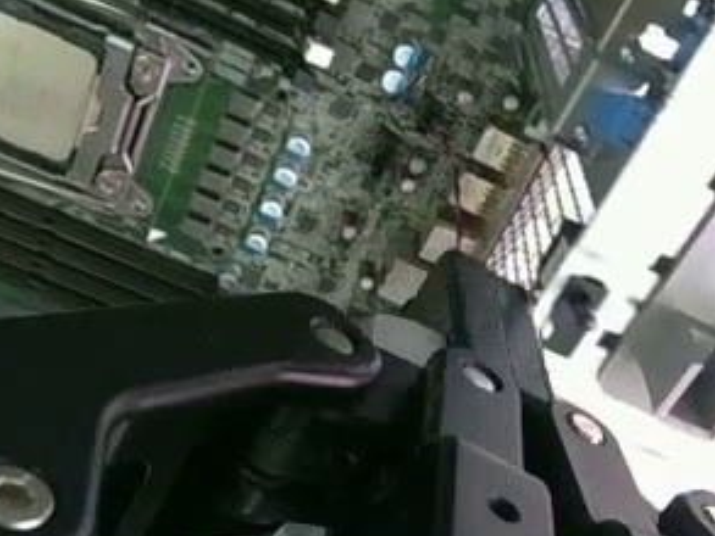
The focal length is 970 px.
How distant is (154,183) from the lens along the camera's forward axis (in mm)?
363

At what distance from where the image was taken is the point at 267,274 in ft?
1.235

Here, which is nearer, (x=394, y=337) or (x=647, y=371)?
(x=394, y=337)

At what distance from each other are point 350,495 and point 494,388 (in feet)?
0.082

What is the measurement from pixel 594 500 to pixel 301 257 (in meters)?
0.269

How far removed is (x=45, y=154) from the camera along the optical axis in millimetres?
353

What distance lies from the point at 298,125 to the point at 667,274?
15.7 centimetres

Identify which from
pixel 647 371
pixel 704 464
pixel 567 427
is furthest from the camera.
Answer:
pixel 704 464

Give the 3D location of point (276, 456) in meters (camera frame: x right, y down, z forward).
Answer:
(-0.009, 0.022, 0.109)

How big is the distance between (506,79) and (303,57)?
6.9cm

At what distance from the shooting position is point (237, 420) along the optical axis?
10.5cm

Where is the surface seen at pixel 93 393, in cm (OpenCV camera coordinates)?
(-2.4, 1.2, 8.9)

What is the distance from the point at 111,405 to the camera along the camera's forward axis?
0.289ft

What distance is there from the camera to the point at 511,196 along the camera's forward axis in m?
0.325

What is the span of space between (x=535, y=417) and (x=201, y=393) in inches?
2.00

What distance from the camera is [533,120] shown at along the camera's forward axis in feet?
1.036

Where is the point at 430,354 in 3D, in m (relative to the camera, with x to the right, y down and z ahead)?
(0.010, 0.012, 0.133)

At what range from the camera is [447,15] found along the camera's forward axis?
12.90 inches

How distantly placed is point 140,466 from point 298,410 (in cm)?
2.0

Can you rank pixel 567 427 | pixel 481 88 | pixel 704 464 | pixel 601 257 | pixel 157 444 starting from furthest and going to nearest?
pixel 704 464, pixel 481 88, pixel 601 257, pixel 567 427, pixel 157 444

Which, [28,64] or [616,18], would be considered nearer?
[616,18]

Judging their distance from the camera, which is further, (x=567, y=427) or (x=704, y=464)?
(x=704, y=464)

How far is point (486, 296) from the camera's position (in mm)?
156
